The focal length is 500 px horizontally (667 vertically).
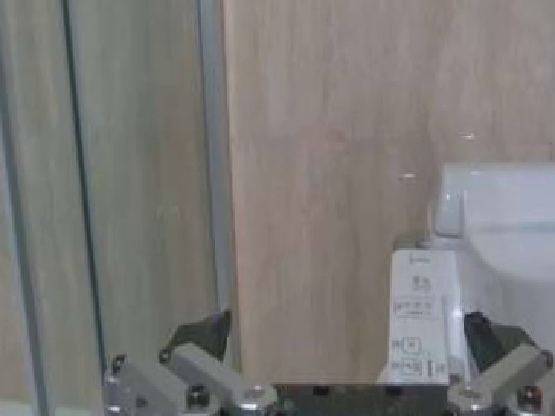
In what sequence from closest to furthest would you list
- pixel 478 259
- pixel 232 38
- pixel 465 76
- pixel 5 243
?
1. pixel 478 259
2. pixel 465 76
3. pixel 232 38
4. pixel 5 243

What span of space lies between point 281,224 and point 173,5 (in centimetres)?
36.5

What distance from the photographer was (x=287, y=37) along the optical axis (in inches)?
36.23

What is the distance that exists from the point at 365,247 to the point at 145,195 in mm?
415

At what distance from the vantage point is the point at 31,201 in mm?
571

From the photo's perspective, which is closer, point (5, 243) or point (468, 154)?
point (468, 154)

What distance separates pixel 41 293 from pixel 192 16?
0.48m

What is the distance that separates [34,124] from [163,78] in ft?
0.93

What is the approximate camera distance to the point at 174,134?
866 mm

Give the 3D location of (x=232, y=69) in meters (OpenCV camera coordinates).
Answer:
(-0.087, -0.203, 0.965)

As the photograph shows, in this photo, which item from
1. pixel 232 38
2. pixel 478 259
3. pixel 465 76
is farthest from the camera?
pixel 232 38

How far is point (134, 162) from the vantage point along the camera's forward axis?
0.74m

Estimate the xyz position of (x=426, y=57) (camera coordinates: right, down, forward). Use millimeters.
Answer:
(264, -203, 854)

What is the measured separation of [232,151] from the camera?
1.00 metres

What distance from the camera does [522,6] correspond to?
2.633 ft

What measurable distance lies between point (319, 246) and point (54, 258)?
51.0 centimetres

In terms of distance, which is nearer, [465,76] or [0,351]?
[465,76]

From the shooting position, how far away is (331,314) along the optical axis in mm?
997

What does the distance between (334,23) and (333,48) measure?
0.03 meters

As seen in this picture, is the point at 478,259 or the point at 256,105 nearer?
the point at 478,259

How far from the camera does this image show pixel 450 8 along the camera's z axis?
828 millimetres

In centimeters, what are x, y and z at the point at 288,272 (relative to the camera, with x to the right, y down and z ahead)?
(2.3, 9.4, 100.2)

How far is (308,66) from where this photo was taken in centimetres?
92.0
